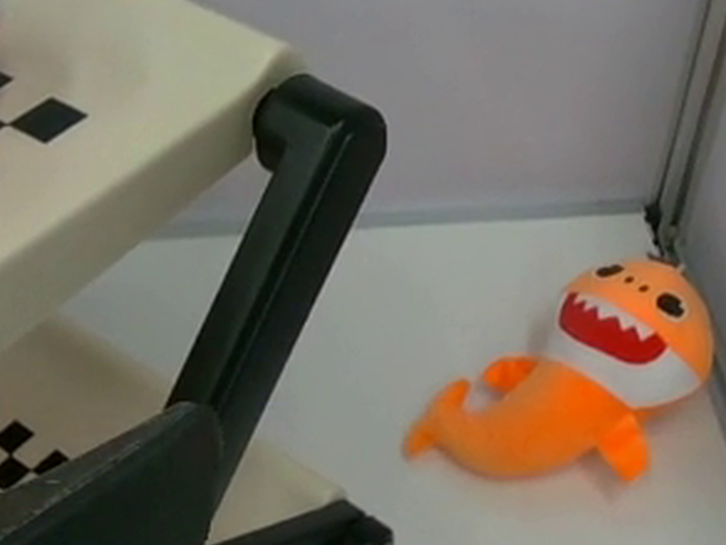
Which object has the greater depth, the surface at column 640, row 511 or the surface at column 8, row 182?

surface at column 640, row 511

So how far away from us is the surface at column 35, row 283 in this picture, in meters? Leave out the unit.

0.206

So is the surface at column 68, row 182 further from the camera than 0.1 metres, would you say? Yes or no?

yes

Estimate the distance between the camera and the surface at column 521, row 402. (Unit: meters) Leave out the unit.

0.636

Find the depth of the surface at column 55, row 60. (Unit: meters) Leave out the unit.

0.239

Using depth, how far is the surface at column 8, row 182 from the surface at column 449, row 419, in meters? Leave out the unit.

0.479

